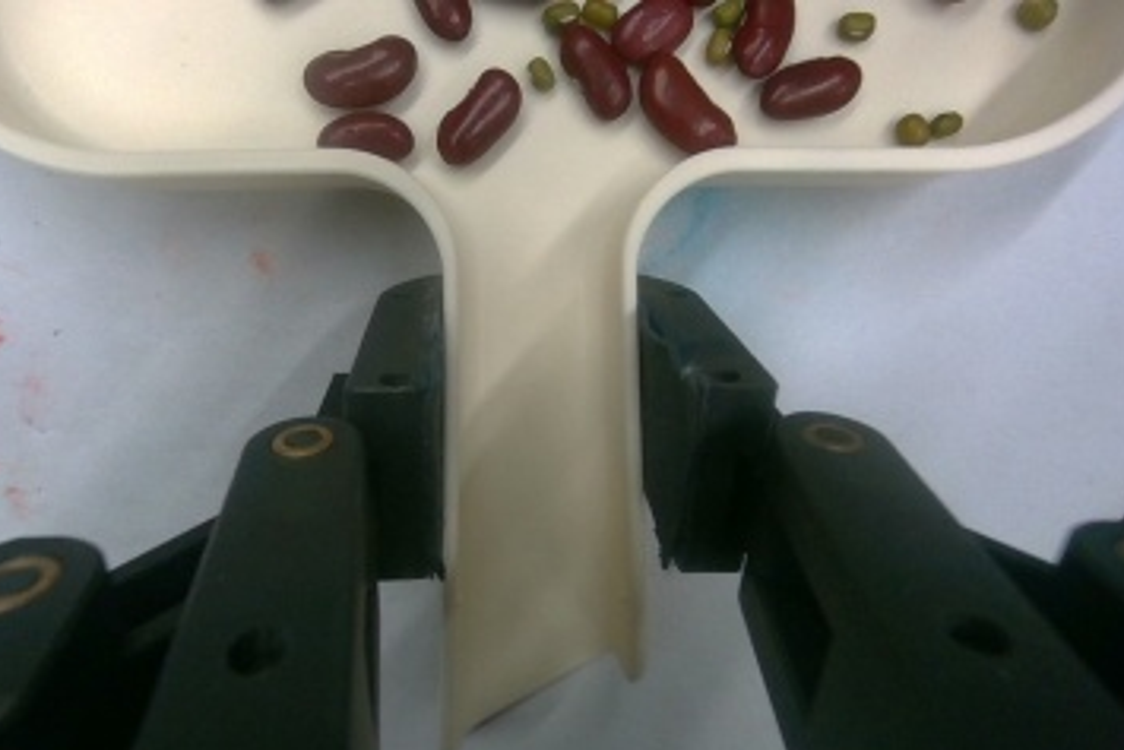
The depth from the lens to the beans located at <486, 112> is 9.2 cm.
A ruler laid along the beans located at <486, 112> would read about 1.4 cm.
